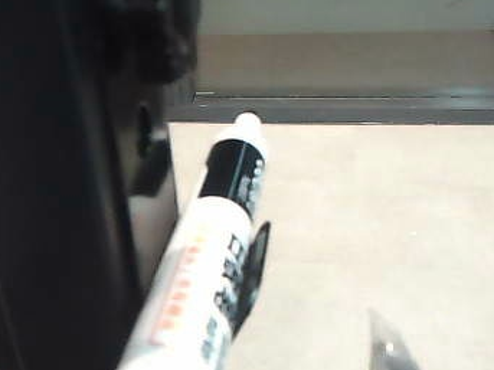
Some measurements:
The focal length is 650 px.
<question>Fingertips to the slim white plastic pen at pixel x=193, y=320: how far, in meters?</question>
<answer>0.006 m</answer>
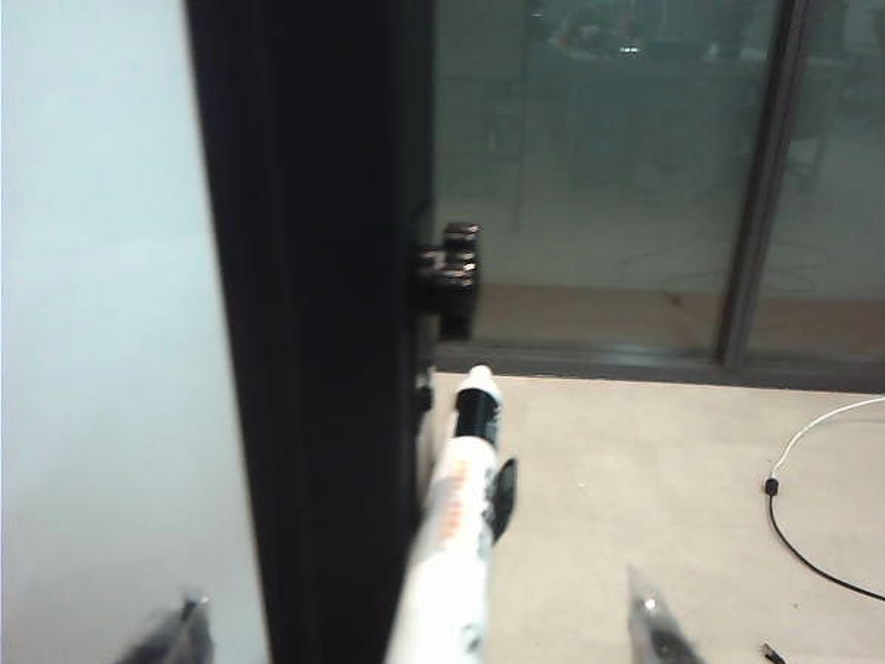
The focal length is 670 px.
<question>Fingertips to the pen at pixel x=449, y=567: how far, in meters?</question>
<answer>0.020 m</answer>
